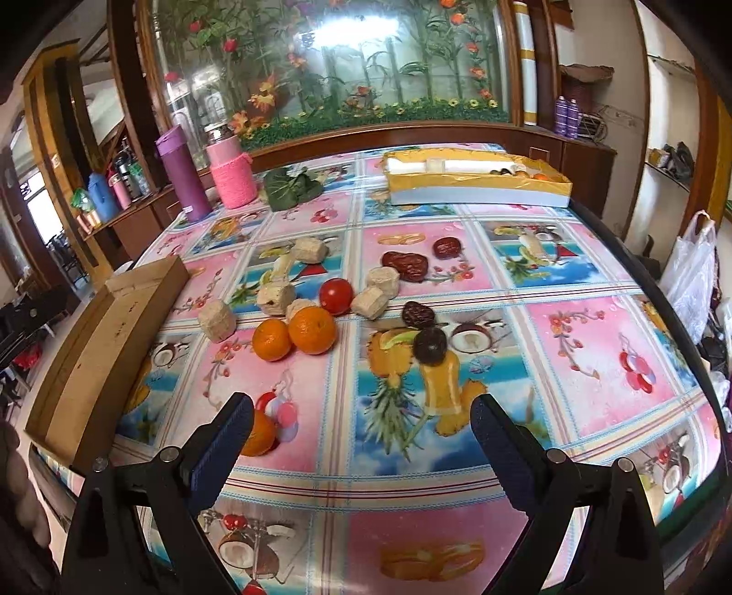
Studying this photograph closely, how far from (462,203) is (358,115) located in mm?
1103

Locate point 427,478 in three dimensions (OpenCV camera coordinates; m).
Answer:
(0.036, 0.090, 0.134)

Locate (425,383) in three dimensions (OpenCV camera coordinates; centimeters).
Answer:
(4.2, 4.5, 18.2)

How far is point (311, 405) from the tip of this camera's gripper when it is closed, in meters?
0.068

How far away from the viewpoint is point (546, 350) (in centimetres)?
17.9

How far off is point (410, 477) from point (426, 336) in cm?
9.4

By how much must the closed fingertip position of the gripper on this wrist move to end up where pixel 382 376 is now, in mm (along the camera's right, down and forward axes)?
(13, 5, 62)

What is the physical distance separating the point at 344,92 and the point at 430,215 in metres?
1.173

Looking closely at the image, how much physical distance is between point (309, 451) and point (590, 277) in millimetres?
309

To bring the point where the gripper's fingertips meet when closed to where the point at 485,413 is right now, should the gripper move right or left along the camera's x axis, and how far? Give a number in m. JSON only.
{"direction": "right", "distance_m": 0.044}

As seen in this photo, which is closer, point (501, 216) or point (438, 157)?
point (501, 216)

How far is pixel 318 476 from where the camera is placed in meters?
0.145

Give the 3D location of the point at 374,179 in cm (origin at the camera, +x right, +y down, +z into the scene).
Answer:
(2.2, -25.2, 47.4)

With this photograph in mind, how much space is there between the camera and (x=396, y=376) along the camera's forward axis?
0.621 ft

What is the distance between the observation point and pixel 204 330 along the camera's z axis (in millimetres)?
226

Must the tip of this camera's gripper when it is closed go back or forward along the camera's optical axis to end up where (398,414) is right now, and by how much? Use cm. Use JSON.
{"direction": "forward", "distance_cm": 3.9}

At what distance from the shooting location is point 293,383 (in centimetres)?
19.6

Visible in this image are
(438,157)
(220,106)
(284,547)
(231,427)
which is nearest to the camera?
(231,427)

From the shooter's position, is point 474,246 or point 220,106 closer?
point 474,246

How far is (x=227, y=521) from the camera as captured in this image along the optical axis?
0.124 metres

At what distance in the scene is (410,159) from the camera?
18.54 inches

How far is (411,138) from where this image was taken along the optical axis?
1.102m

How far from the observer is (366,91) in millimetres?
1024

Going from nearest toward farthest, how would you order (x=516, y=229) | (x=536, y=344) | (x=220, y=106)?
1. (x=536, y=344)
2. (x=516, y=229)
3. (x=220, y=106)

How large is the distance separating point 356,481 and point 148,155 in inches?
73.23

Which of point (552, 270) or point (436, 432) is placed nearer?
point (436, 432)

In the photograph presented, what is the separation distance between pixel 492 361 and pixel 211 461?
0.595 ft
